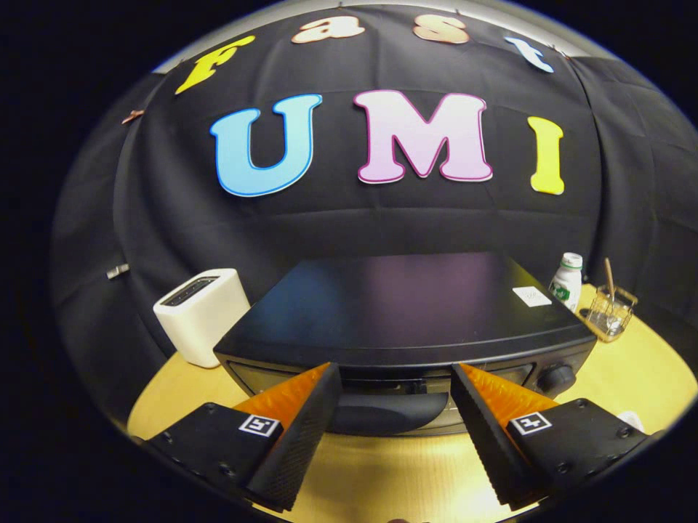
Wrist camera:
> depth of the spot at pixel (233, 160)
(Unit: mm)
About 537mm.
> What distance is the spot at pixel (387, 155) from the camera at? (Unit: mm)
About 528mm.
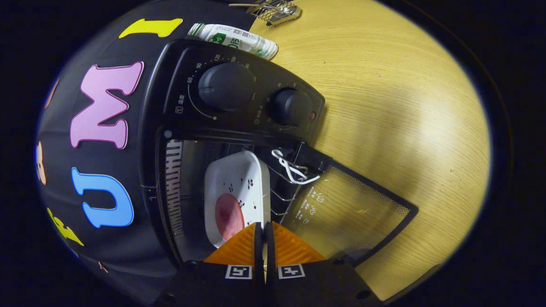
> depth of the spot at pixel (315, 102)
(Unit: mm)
About 159mm.
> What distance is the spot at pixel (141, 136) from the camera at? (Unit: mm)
About 68mm.
